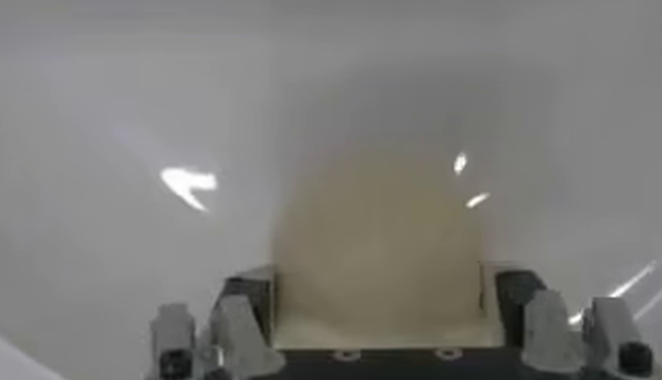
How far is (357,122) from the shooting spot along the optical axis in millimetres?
229

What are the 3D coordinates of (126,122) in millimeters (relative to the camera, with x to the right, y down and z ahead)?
(-66, -22, 226)

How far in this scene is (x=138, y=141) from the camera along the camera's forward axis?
0.749 feet

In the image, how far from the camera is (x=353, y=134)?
0.755ft

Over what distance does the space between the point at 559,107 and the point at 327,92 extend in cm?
7.7

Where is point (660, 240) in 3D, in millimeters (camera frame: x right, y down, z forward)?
(116, 18, 244)

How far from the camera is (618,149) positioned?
0.232 meters

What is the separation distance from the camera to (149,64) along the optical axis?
22.1 cm

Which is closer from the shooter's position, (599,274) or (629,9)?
(629,9)

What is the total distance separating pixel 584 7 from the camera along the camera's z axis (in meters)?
0.219

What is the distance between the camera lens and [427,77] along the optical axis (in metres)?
0.226

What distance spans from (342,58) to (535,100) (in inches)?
2.59

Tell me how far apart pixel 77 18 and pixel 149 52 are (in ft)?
0.079

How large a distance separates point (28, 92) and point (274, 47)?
0.258 feet

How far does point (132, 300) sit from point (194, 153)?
5.3 centimetres

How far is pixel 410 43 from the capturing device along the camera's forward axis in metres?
0.223

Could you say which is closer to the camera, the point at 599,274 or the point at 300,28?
the point at 300,28

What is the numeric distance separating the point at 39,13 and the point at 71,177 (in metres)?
0.053

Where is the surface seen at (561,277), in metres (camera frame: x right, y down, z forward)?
(0.082, 0.031, 0.251)

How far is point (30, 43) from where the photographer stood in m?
0.216

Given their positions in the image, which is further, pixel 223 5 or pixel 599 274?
pixel 599 274
